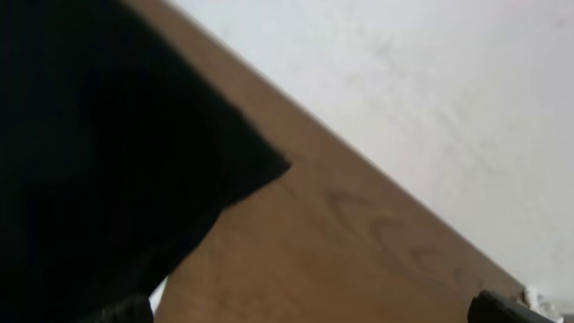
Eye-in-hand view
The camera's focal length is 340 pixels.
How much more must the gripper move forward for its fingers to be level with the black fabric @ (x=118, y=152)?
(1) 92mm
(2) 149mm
2

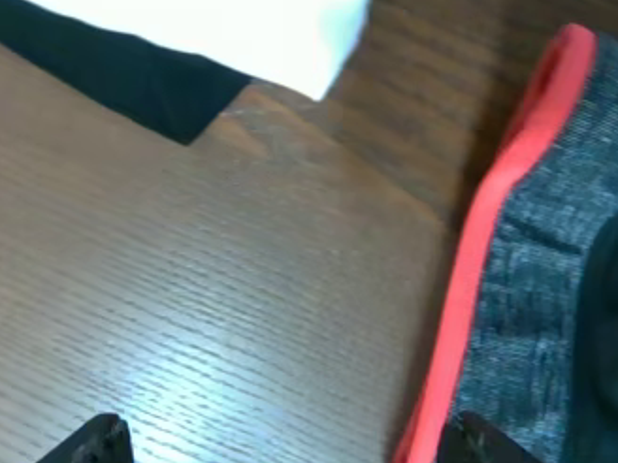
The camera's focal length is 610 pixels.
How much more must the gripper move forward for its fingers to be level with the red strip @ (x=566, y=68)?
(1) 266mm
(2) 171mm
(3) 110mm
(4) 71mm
3

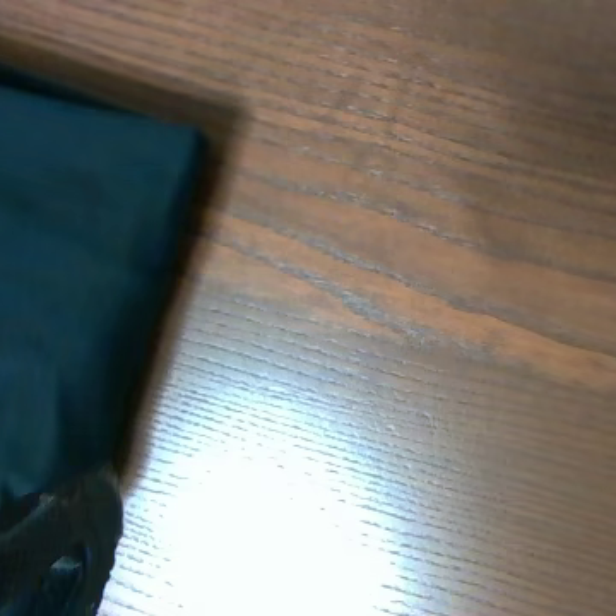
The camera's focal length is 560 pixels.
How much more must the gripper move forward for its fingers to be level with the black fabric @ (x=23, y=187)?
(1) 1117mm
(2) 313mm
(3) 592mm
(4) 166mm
4

